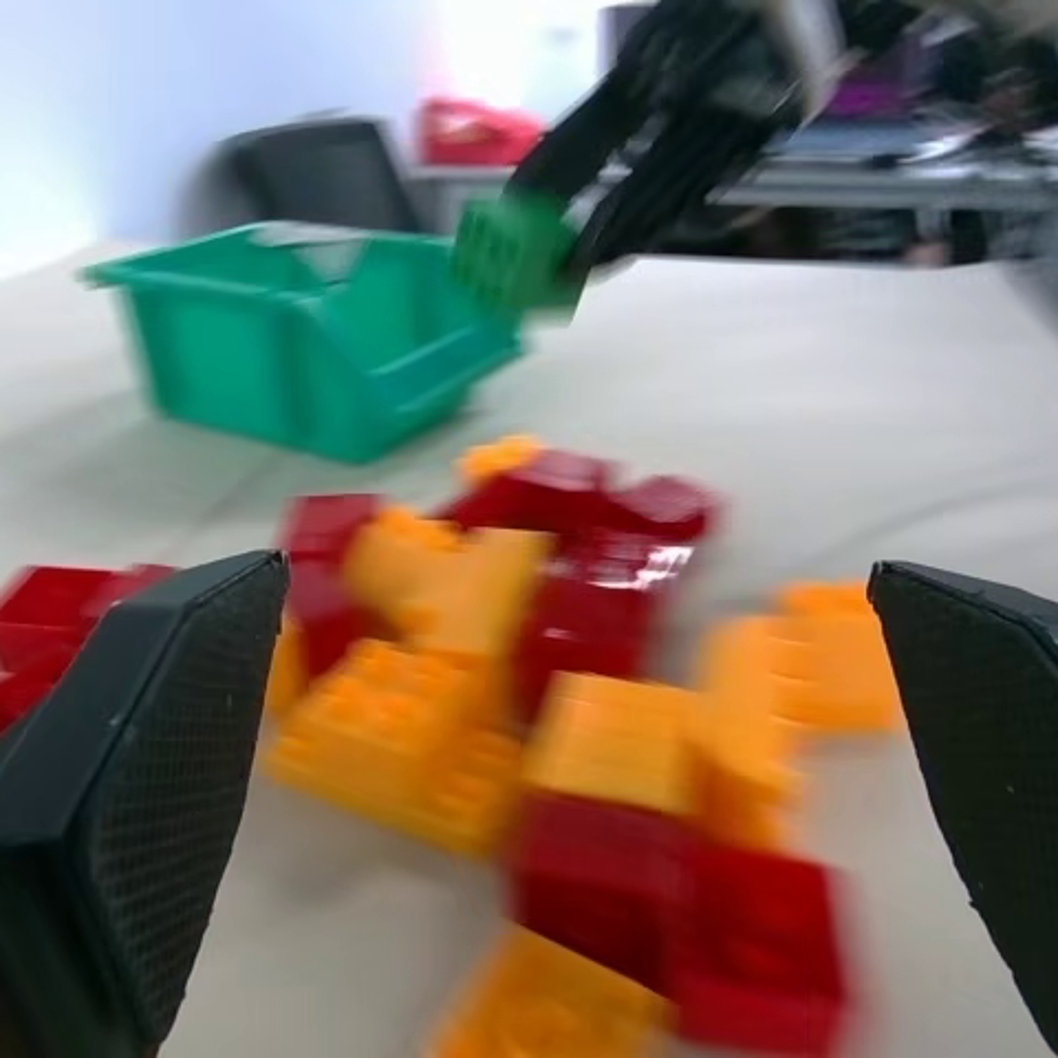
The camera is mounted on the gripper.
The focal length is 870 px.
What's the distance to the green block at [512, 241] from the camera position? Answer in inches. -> 11.6 in.
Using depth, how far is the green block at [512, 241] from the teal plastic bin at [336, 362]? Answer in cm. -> 10.1 cm.
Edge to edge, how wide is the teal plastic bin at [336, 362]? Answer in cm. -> 18.0 cm.
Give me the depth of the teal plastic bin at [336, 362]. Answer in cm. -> 35.8 cm.
